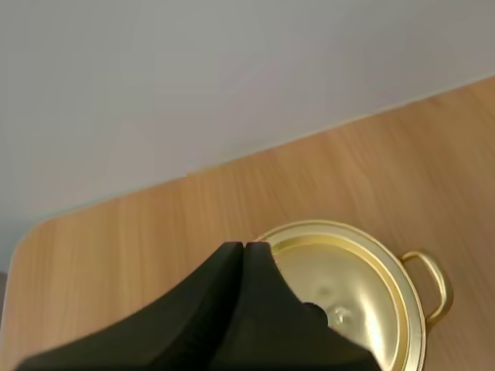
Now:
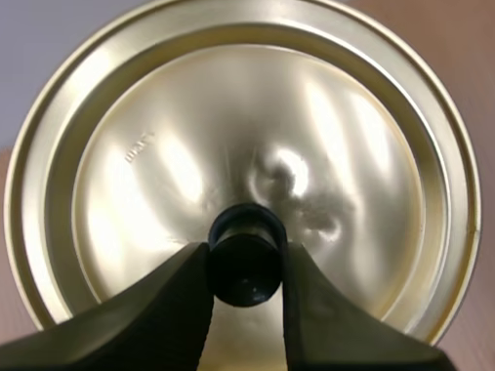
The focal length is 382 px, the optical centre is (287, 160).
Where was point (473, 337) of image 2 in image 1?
out of view
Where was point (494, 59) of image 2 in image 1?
[492, 164]
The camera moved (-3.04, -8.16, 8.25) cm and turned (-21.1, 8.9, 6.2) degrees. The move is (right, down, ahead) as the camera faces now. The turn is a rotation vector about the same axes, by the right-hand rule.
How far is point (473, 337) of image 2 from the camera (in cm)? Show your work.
In image 1: out of view, so can't triangulate
Estimated depth ≈ 29.8 cm
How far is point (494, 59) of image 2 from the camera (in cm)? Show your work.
In image 1: (492, 164)
Lens distortion: small
With the camera's turn undone = (492, 164) rotated by (21.1, -8.9, -6.2) degrees = (424, 2)
Parallax in x = 424 - 494 = -70 px
Pixels from centre = 424 - 287 = 137 px
Depth = (focal length · move right - pixels from centre · move ahead) / parallax = (382 · (-3.04) - 137 · 8.25) / (-70) = (-1161.28 - 1130.25) / (-70) = -2291.53 / (-70) = 32.7 cm
